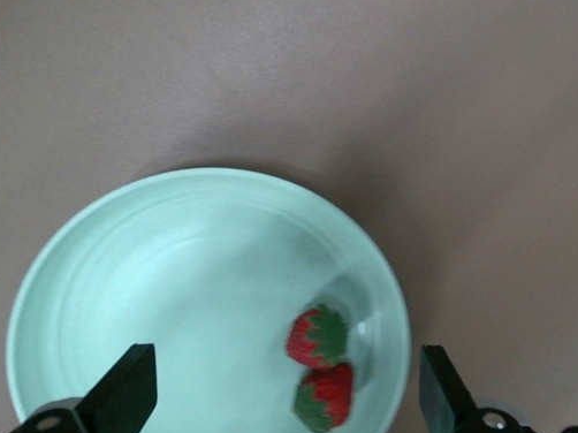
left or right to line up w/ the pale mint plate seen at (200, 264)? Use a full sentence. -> Relative to the end effector, the pale mint plate falls on the left.
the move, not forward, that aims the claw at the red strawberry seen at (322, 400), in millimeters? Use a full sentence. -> To line the gripper up with the red strawberry seen at (322, 400), it should move 13 mm right and 56 mm down.
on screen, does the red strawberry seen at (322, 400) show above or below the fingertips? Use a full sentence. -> The red strawberry seen at (322, 400) appears below the fingertips in the image.
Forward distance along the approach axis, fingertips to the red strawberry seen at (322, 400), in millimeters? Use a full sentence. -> The forward offset of the red strawberry seen at (322, 400) from the gripper's fingertips along the gripper's pointing direction is 64 mm.
